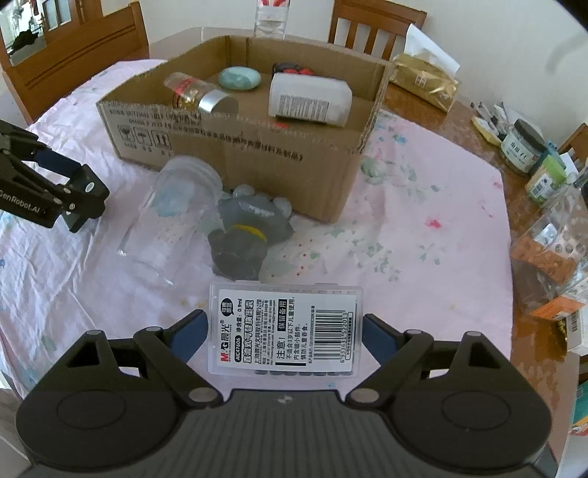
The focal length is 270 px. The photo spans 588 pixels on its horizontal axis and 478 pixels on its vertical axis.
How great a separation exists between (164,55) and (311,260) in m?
0.552

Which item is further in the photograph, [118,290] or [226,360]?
[118,290]

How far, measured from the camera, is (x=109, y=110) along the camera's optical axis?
0.619 ft

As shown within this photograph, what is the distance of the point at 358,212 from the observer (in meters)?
0.235

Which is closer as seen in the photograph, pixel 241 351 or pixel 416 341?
pixel 416 341

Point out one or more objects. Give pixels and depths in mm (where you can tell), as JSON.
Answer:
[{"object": "grey toy", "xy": [246, 235], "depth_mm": 173}, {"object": "pink floral tablecloth", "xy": [423, 228], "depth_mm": 234}, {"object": "clear plastic refill case", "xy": [285, 329]}, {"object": "glass jar", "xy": [197, 94]}, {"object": "cardboard box", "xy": [235, 147], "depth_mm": 186}, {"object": "white bottle", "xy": [309, 99], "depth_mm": 239}]

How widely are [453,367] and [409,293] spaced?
148mm

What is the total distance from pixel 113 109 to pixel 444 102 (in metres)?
0.488

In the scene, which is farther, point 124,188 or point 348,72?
point 348,72

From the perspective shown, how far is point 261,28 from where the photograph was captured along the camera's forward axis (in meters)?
0.395

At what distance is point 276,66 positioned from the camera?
0.307 meters

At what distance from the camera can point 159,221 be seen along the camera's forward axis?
16.3 cm

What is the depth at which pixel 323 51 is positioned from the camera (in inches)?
11.72

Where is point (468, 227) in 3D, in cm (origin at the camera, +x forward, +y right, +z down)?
(24.3, 19.6, -2.7)

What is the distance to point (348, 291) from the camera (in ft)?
0.450

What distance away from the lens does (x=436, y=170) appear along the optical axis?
0.283 meters

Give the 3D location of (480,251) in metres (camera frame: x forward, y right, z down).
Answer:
(0.228, 0.201, -0.001)

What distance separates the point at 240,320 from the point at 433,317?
0.500 feet
